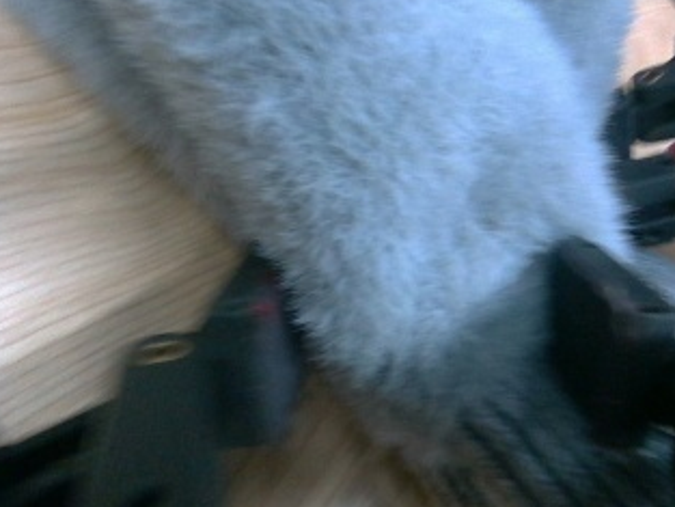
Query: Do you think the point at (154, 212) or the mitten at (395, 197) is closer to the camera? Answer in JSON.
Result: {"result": "mitten at (395, 197)"}
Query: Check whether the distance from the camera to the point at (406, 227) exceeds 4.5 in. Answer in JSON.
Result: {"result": false}
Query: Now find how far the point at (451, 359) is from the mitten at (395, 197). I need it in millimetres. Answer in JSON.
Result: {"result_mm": 29}
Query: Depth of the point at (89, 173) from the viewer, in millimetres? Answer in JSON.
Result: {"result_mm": 107}
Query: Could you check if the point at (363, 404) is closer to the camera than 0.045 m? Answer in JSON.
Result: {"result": false}
